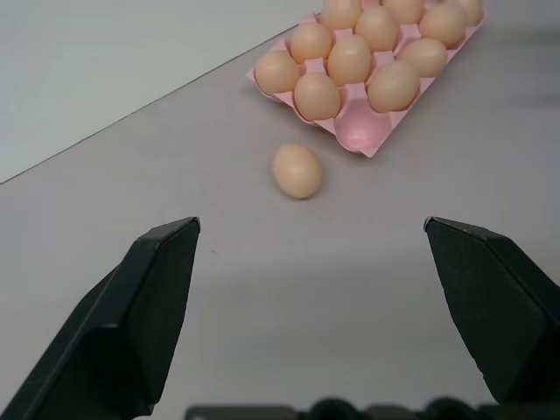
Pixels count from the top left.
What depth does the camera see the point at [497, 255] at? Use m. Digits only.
0.072
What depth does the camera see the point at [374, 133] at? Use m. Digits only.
0.299
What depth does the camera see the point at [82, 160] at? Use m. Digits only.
0.311
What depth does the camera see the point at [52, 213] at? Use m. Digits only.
0.291
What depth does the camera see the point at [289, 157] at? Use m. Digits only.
0.269
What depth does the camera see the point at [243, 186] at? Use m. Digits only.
0.294
